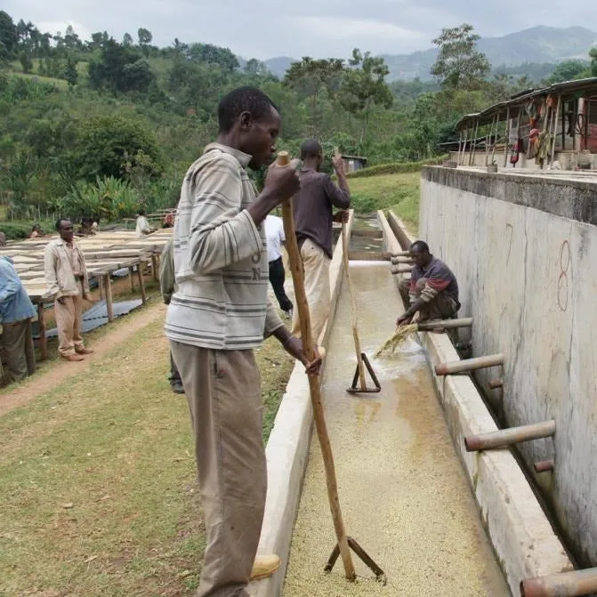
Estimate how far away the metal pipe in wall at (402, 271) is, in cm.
873.4
